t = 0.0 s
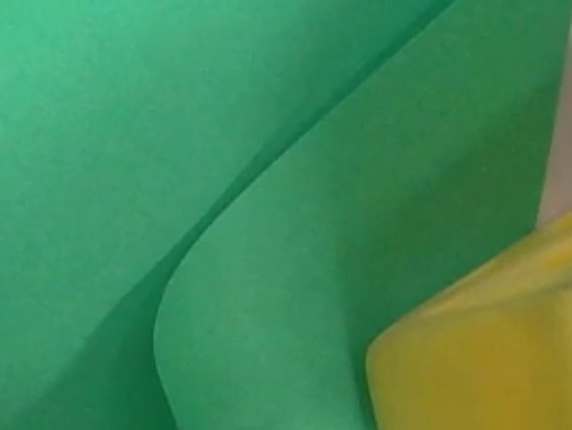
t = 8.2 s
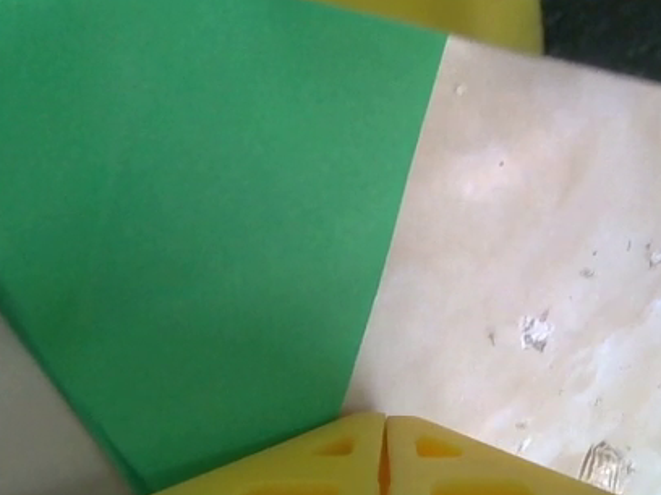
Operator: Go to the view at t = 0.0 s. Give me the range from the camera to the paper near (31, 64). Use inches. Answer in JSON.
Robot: {"estimate_in": 3.3}
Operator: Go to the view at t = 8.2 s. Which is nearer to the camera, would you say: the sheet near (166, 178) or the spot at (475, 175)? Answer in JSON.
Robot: {"estimate": "sheet near (166, 178)"}
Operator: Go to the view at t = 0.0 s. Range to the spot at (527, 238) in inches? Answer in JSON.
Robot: {"estimate_in": 3.9}
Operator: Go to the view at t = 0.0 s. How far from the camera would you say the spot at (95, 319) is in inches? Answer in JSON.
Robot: {"estimate_in": 3.4}
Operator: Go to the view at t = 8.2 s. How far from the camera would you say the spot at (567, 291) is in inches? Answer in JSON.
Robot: {"estimate_in": 4.5}
